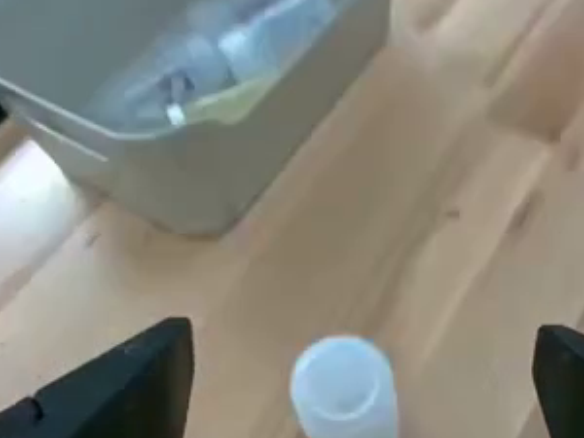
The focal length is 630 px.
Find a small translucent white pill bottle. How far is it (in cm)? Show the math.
Pixel: (343, 396)
Endpoints: (295, 414), (396, 400)
Apparent span = sqrt((396 - 295)^2 + (414 - 400)^2) = 102 px
Real span: about 3.1 cm
Depth = focal length * real span / apparent span = 630 * 3.1 / 102 = 19.1 cm
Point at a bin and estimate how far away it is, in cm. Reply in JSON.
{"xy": [84, 8], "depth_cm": 33.0}
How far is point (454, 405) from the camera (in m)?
0.242
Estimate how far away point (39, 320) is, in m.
0.286
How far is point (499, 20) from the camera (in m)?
0.350
